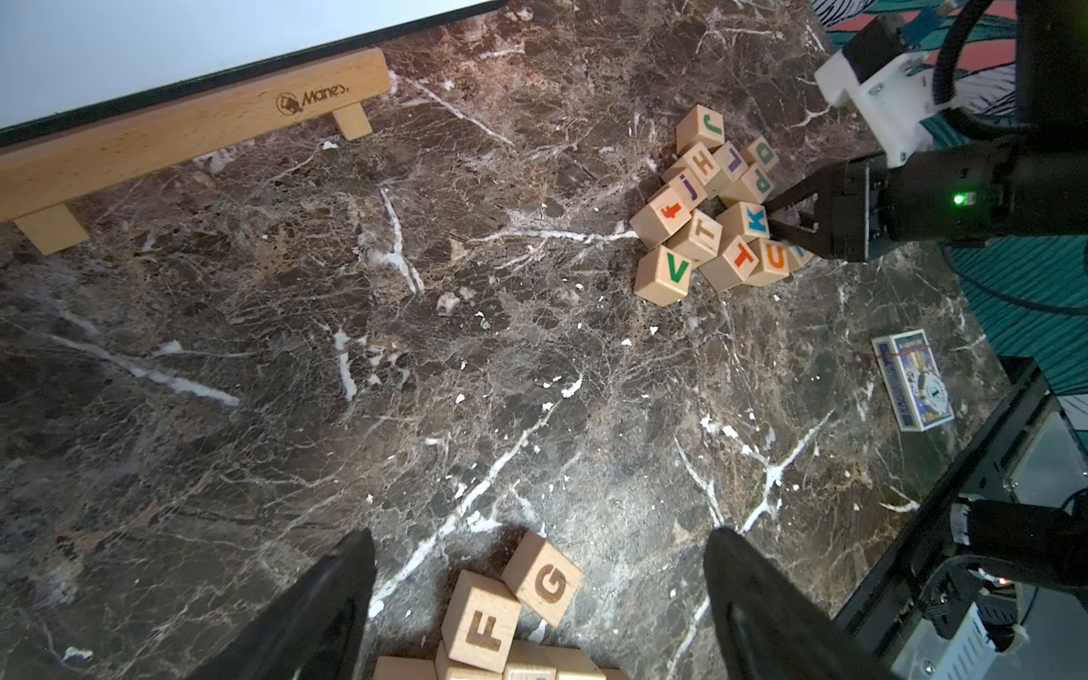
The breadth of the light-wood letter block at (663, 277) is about 41 millimeters.
